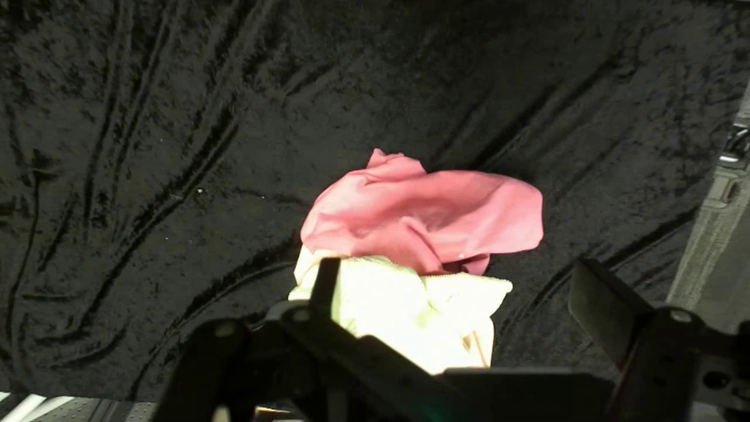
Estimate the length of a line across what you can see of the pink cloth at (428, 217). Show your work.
True size ≈ 24.4 cm
Edges: (320, 195), (539, 241)
Apparent size = √((539 − 320)² + (241 − 195)²) = 224 px
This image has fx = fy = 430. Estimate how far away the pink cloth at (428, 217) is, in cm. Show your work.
Distance from the camera = focal length × true size ÷ apparent size = 430 × 24.4 ÷ 224 = 46.8 cm
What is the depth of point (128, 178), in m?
0.520
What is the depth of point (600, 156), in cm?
50.3
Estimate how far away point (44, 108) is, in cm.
48.6
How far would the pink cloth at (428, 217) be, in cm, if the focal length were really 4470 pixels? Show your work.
Distance from the camera = focal length × true size ÷ apparent size = 4470 × 24.4 ÷ 224 = 486.9 cm
